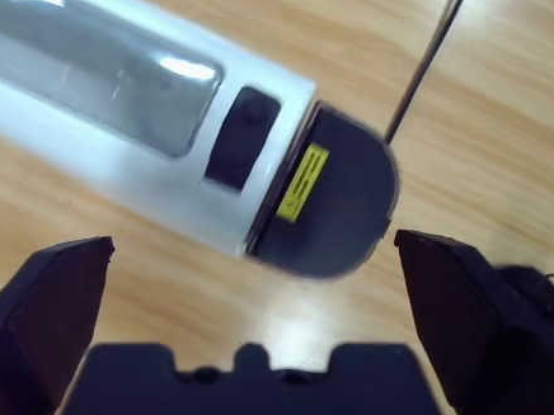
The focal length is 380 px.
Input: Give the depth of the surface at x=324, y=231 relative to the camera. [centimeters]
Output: approximately 22.8 centimeters
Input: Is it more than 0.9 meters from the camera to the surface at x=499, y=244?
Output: no
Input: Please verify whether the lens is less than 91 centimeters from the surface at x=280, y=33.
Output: yes
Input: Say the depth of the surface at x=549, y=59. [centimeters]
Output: approximately 43.5 centimeters
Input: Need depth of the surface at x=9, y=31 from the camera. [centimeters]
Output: approximately 17.5 centimeters
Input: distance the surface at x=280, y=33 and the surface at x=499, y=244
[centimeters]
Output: approximately 31.7 centimeters
